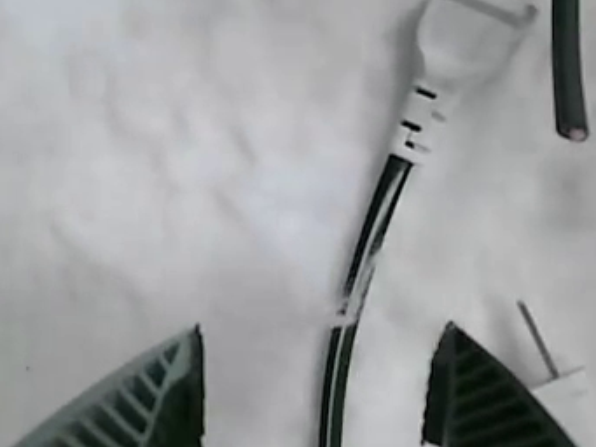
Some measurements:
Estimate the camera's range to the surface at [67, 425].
about 0.101 metres

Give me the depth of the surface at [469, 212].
about 0.164 metres

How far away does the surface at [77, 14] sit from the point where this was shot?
about 0.183 metres

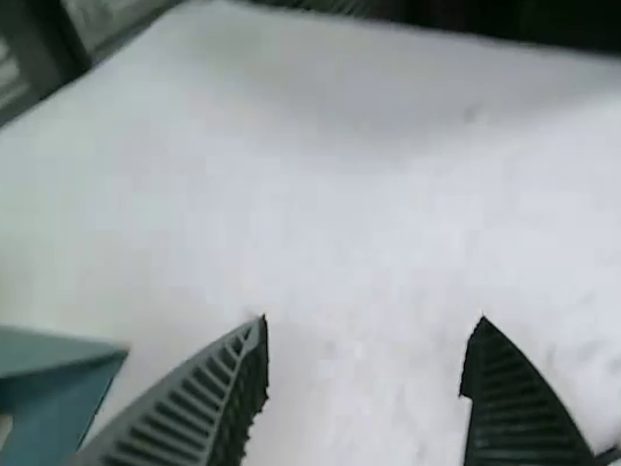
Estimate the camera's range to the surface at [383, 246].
about 0.302 metres

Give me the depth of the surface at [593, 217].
about 0.300 metres

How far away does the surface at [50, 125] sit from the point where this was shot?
about 0.427 metres

